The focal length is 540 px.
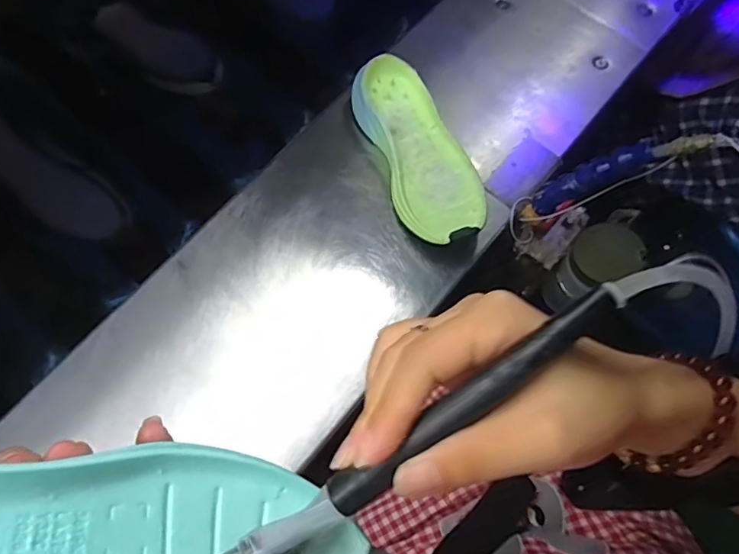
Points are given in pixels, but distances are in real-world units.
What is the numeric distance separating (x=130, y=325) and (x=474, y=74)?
18.58 inches

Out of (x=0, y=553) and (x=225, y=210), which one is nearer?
(x=0, y=553)

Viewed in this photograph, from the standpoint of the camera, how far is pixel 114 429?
1.549 ft

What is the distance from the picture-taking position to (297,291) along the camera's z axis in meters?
0.526

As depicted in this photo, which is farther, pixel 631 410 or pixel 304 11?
pixel 304 11

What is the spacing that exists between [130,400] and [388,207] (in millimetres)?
311

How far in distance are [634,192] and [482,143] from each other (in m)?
0.649

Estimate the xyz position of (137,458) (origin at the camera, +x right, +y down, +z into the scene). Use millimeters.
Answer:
(-85, 67, 195)

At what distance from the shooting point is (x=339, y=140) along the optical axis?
0.598m

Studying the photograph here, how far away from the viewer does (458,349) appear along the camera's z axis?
0.187m

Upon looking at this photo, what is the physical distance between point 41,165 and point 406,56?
42.3 cm

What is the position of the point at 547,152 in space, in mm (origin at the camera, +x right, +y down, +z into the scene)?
(197, -138, 599)

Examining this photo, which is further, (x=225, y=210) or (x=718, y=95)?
(x=718, y=95)

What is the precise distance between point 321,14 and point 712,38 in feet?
2.154

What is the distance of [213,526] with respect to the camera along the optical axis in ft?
0.674

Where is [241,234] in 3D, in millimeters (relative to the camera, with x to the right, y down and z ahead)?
(-132, -43, 551)

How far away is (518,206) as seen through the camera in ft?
1.895

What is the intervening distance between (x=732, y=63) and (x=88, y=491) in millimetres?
951

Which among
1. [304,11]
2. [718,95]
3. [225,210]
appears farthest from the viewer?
[718,95]

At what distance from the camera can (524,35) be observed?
675mm

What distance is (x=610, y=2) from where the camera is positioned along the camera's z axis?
27.71 inches

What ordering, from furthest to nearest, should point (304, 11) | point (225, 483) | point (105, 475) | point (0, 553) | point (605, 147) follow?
1. point (605, 147)
2. point (304, 11)
3. point (225, 483)
4. point (105, 475)
5. point (0, 553)

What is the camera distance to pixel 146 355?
0.498m
